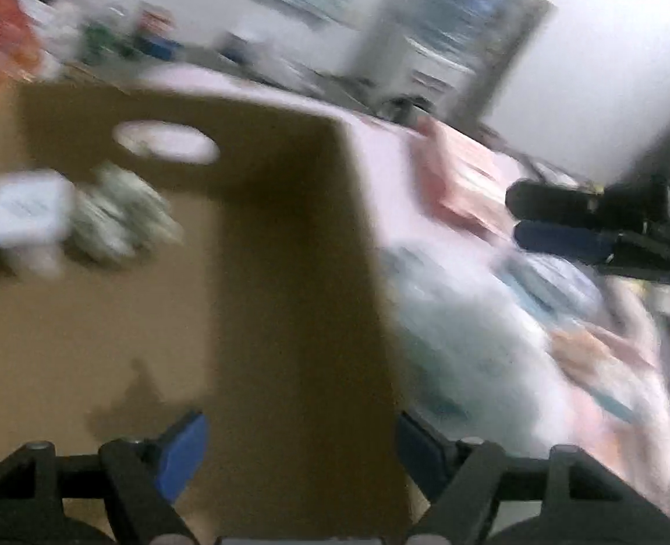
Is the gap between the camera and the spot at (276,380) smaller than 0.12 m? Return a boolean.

False

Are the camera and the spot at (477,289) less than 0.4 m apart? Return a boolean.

True

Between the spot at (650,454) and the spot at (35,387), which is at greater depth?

The spot at (650,454).

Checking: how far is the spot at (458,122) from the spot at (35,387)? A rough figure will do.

Approx. 1.85 m.

